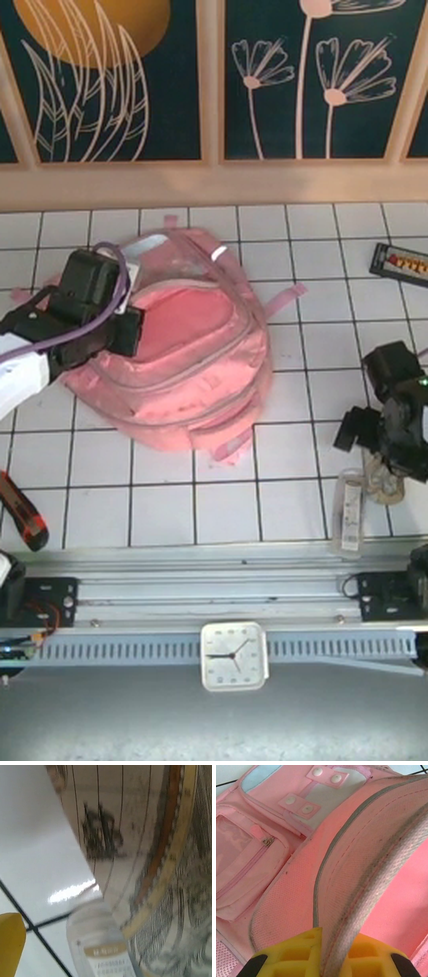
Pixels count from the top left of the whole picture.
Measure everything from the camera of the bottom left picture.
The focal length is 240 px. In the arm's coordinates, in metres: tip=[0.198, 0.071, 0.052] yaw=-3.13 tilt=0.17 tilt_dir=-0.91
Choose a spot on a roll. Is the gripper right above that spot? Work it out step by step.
Roll: at (146, 810)
Spot straight below the gripper: (135, 911)
Offset right in the picture ≈ 0.004 m
Offset up in the picture ≈ 0.043 m
Picture right, in the arm's axes = (cos(yaw), sin(yaw)) = (cos(-3.13), sin(-3.13)) = (-1.000, -0.012)
Picture up, in the arm's axes = (-sin(yaw), cos(yaw)) = (0.012, -1.000)
Move = offset right × picture right + offset up × picture up = 0.004 × (-1.000, -0.012) + 0.043 × (0.012, -1.000) = (-0.003, -0.043) m
Goal = tip + move = (0.198, 0.071) + (-0.003, -0.043) = (0.195, 0.028) m
Distance to move = √((-0.003)² + (-0.043)²) = 0.043 m
Lined up (within 0.02 m)? 0.043 ≥ 0.02, so no
